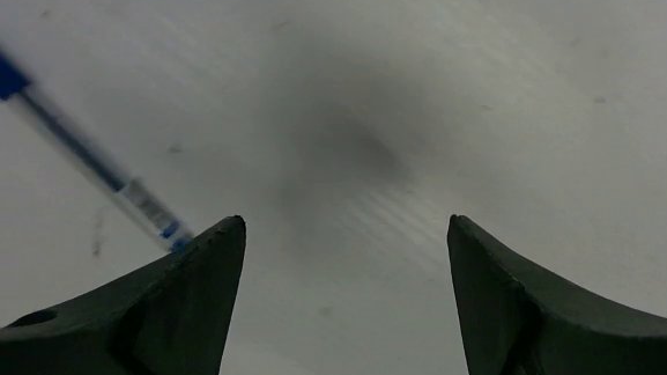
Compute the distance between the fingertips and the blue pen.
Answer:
about 127 millimetres
